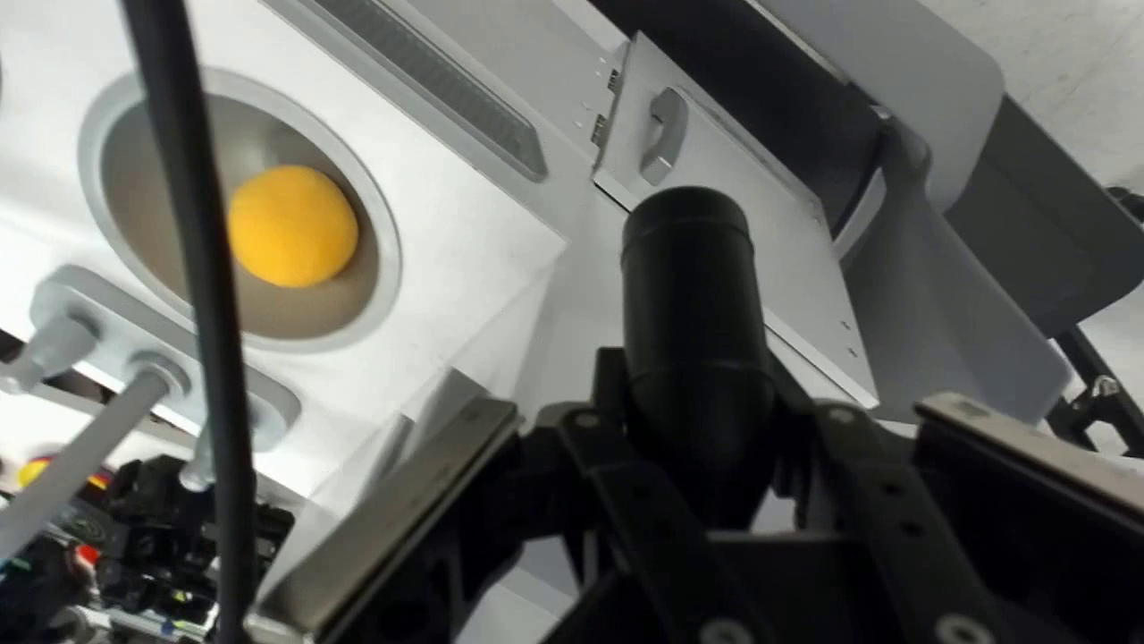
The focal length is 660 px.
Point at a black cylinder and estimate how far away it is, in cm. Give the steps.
Position in the image: (701, 390)
Endpoints: (627, 361), (768, 354)
Size in the image = sqrt((768 - 627)^2 + (361 - 354)^2) = 141 px
Actual size ≈ 3.2 cm
Distance = focal length * actual size / size in the image = 660 * 3.2 / 141 = 15.0 cm
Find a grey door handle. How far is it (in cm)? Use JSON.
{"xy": [668, 105], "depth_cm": 45.6}
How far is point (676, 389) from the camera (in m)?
0.140
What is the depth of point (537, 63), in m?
0.389
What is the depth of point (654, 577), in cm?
7.9
